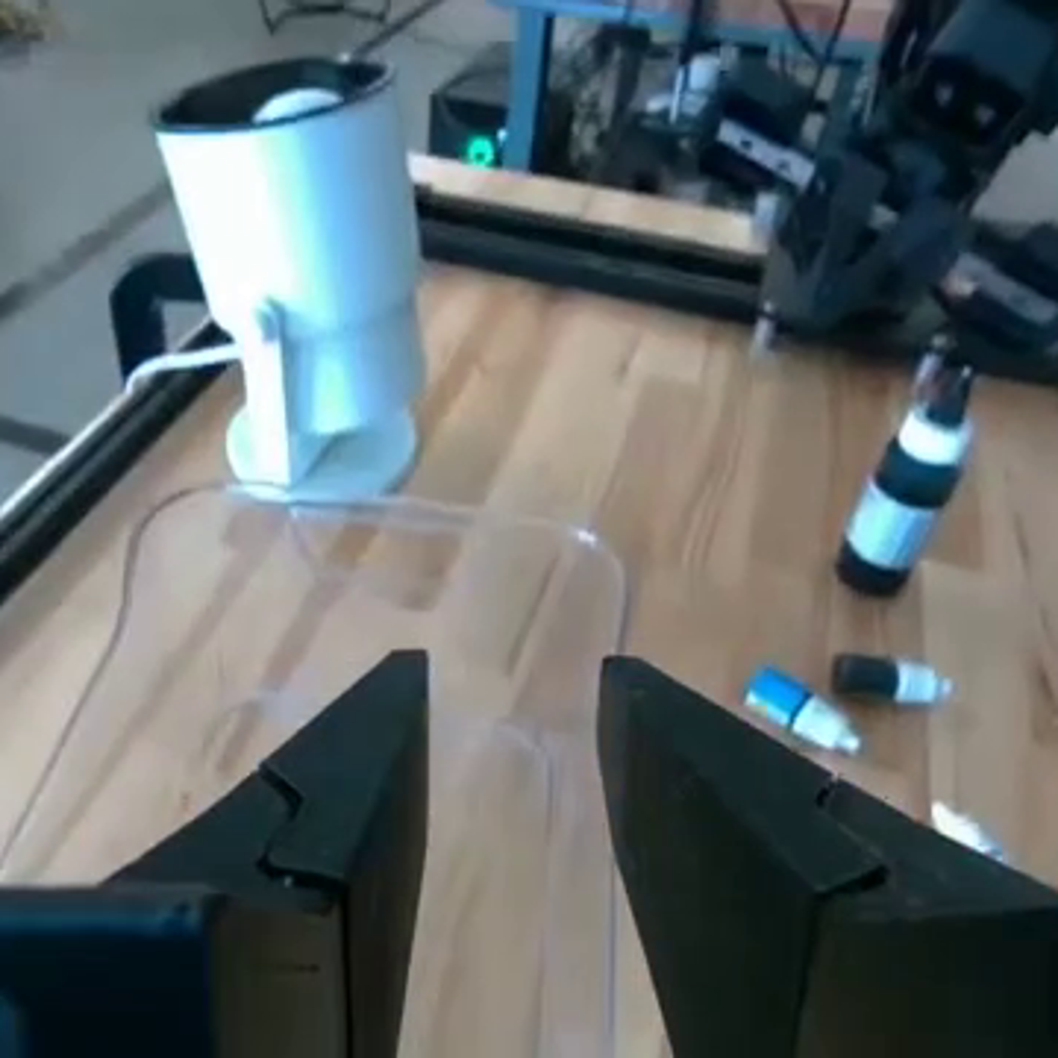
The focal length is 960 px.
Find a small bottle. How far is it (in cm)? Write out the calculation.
Location: (780, 695)
Edge pixels: (753, 682), (858, 747)
Apparent size = √((858 - 753)² + (747 - 682)²) = 123 px
Actual size ≈ 4.9 cm
Depth = focal length · actual size / apparent size = 960 · 4.9 / 123 = 38.2 cm
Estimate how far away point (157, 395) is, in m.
0.54
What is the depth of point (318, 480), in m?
0.50
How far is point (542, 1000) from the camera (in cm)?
32.0
